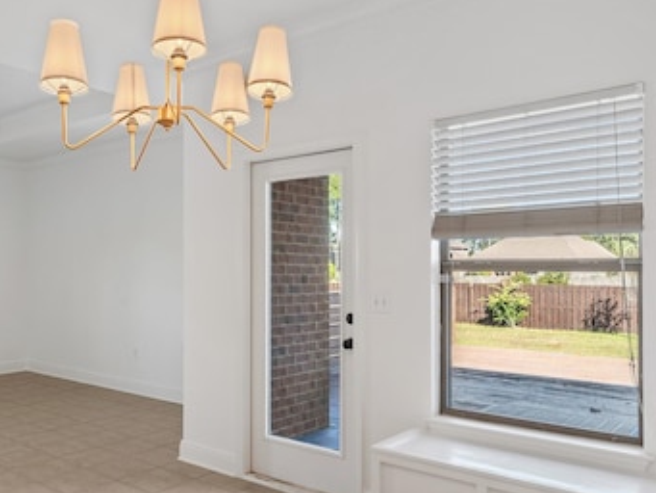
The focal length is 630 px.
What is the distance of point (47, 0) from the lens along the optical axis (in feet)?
11.0

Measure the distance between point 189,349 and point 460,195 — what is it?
2.23 m

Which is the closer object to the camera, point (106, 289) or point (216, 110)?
point (216, 110)

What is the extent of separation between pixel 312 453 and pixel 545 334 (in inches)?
62.5

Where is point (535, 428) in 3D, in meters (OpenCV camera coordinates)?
(0.97, 0.86, 3.13)

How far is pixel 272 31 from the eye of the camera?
2.31 metres

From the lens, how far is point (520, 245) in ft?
10.5

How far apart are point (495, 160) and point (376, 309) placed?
0.97m

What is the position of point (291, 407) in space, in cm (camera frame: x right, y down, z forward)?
(-24, 104, 407)

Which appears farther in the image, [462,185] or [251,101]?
[251,101]

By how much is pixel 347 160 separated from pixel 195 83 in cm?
137

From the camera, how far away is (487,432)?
3110 millimetres

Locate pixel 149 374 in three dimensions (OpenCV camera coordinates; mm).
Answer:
(-1987, 1419, 6776)

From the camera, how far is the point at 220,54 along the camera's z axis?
4209 mm

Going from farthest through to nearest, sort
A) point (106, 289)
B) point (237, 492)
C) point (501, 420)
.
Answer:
1. point (106, 289)
2. point (237, 492)
3. point (501, 420)

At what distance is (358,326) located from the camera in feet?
11.8

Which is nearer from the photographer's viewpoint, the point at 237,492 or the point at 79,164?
the point at 237,492

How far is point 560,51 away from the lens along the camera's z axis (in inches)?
121

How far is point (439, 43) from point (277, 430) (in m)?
2.51

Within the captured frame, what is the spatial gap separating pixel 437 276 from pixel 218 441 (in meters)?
1.97

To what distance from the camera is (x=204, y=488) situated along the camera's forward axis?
153 inches

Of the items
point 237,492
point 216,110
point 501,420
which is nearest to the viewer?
point 216,110

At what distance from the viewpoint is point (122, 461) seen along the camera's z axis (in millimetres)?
4417
